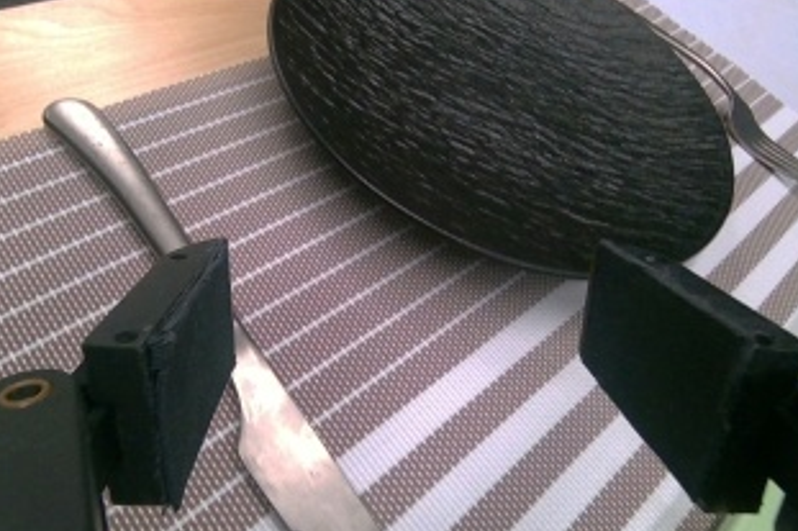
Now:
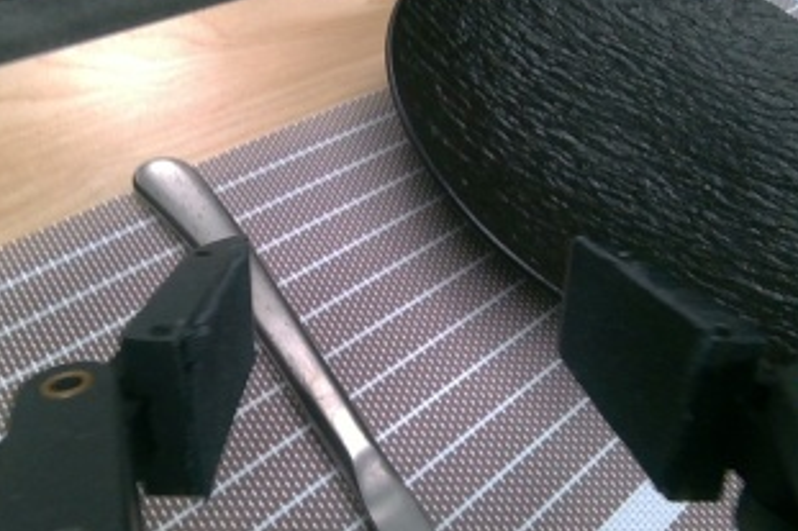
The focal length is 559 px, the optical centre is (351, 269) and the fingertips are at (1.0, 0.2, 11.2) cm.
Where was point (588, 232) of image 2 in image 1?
[434, 167]
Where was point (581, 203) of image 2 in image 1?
[431, 146]
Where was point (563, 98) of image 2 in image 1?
[427, 65]
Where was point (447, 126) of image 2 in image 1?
[317, 78]
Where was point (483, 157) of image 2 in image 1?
[348, 105]
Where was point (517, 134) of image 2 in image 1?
[382, 90]
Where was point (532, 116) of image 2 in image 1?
[398, 78]
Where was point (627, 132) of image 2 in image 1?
[480, 94]
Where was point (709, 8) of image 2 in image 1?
[561, 0]
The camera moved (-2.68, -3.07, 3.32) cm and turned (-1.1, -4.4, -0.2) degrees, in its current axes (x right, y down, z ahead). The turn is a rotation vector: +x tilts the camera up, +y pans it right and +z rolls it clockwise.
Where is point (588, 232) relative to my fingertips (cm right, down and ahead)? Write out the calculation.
In image 1: (434, 167)
Lens distortion: small
With the camera's turn undone = (434, 167) rotated by (1.1, 4.4, 0.2) degrees = (479, 155)
Disparity in x = 479 - 588 = -109 px
Pixels from centre = 479 - 351 = 128 px
Depth = (focal length * move right - pixels from centre * move ahead) / disparity = (559 * (-2.68) - 128 * 3.32) / (-109) = (-1498.12 - 424.96) / (-109) = -1923.08 / (-109) = 17.6 cm
Right of the camera = (x - centre x) * depth / focal length = (588 - 351) * 17.6 / 559 = 7.5 cm
Down from the camera = (y - centre y) * depth / focal length = (232 - 269) * 17.6 / 559 = -1.2 cm
From the fingertips = (right, down, depth) - fingertips = (7.5, -1.2, 17.6) - (1.0, 0.2, 11.2) = (6.5, -1.4, 6.4) cm
Between the fingers? no
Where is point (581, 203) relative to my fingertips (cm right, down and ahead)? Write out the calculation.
In image 1: (431, 146)
Lens distortion: small
With the camera's turn undone = (431, 146) rotated by (1.1, 4.4, 0.2) degrees = (476, 133)
Disparity in x = 476 - 581 = -105 px
Pixels from centre = 476 - 351 = 125 px
Depth = (focal length * move right - pixels from centre * move ahead) / disparity = (559 * (-2.68) - 125 * 3.32) / (-105) = (-1498.12 - 415) / (-105) = -1913.12 / (-105) = 18.2 cm
Right of the camera = (x - centre x) * depth / focal length = (581 - 351) * 18.2 / 559 = 7.5 cm
Down from the camera = (y - centre y) * depth / focal length = (203 - 269) * 18.2 / 559 = -2.1 cm
From the fingertips = (right, down, depth) - fingertips = (7.5, -2.1, 18.2) - (1.0, 0.2, 11.2) = (6.5, -2.3, 7.0) cm
Between the fingers? no
